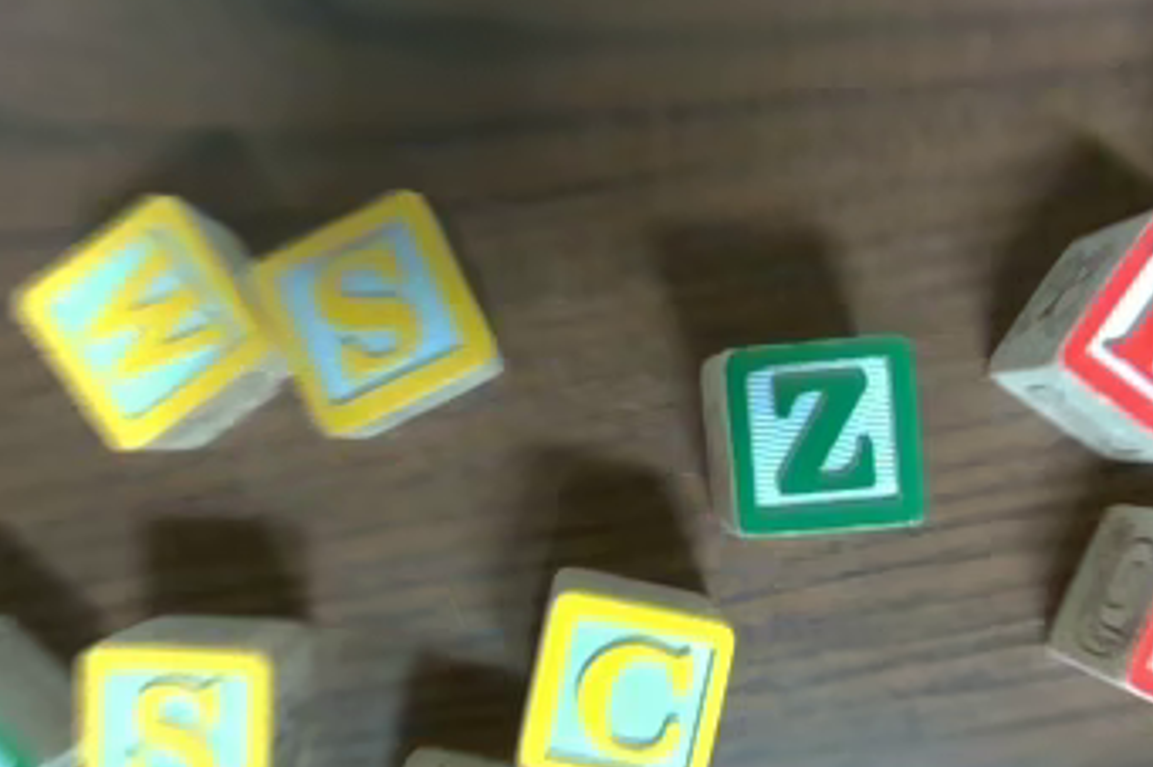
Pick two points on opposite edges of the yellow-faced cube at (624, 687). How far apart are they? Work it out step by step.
True size ~ 3.0 cm
Endpoints: (534, 669), (723, 708)
Size in pixels = sqrt((723 - 534)**2 + (708 - 669)**2) = 193 px
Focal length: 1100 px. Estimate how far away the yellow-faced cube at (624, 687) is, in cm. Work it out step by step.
Depth = focal length * true size / size in pixels = 1100 * 3.0 / 193 = 17.1 cm
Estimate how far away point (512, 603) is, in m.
0.20
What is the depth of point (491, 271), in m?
0.20
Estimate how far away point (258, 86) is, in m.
0.20
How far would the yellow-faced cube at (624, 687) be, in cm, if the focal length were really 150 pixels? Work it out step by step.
Depth = focal length * true size / size in pixels = 150 * 3.0 / 193 = 2.3 cm
